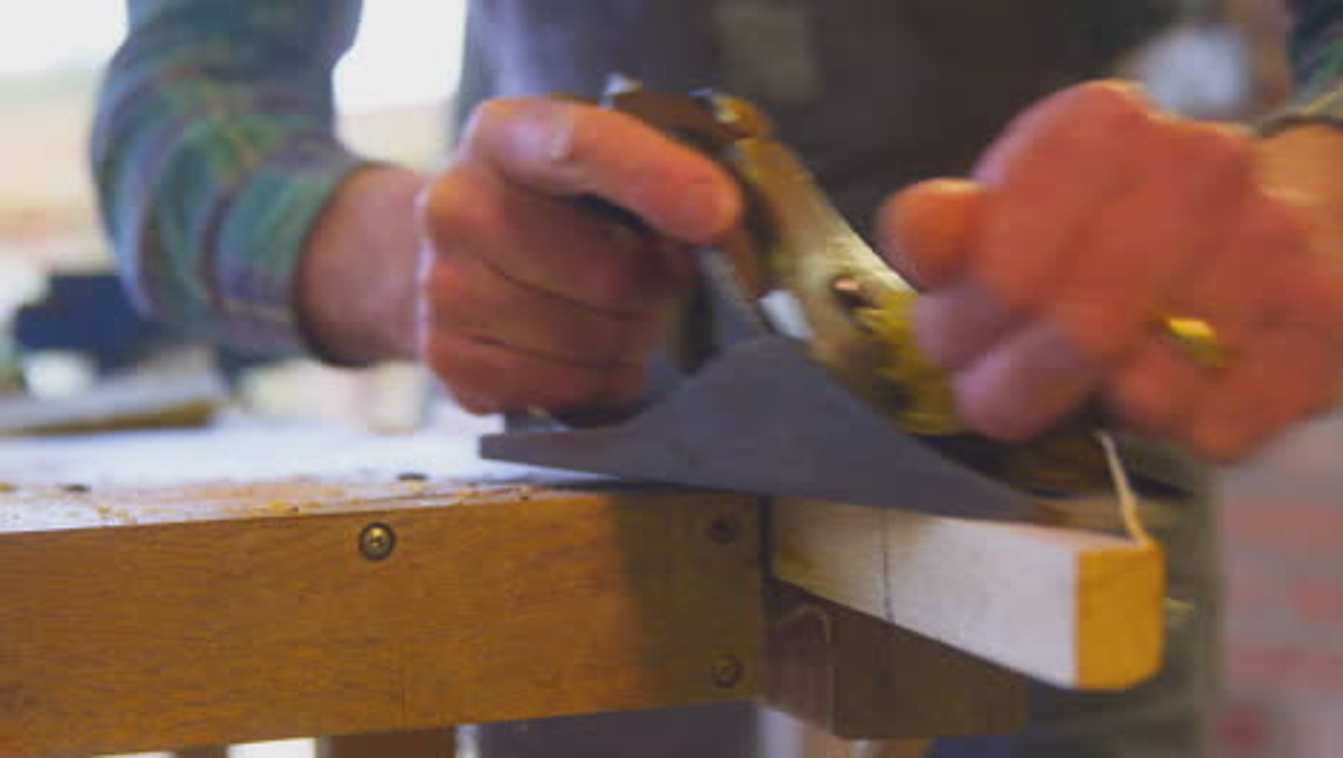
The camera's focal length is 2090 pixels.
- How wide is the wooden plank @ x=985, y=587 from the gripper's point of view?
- 0.04 metres
